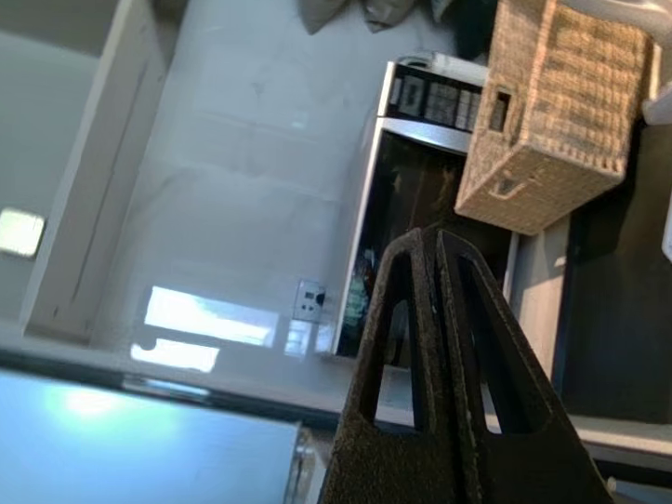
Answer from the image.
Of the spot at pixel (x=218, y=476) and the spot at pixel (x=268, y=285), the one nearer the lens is the spot at pixel (x=218, y=476).
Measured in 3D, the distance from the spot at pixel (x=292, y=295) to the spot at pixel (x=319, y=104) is 0.53 metres.
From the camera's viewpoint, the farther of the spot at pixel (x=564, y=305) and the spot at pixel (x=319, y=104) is the spot at pixel (x=319, y=104).
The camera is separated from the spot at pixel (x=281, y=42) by 1.68 metres.
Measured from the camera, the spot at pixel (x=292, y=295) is 1.55 metres away.
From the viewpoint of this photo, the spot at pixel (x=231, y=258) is 1.54 metres away.
